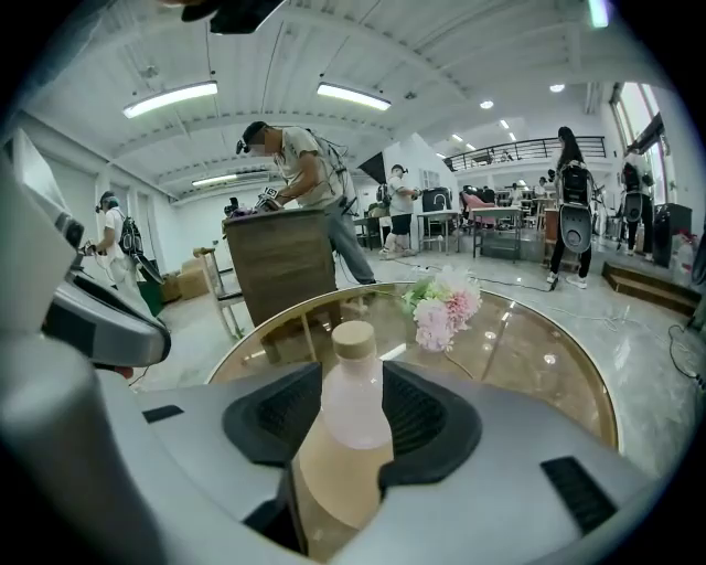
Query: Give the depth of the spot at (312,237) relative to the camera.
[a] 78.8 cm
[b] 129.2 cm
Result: a
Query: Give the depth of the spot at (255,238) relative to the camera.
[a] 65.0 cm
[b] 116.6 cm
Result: a
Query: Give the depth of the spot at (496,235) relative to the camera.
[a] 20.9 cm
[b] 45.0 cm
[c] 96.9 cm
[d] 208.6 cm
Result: d
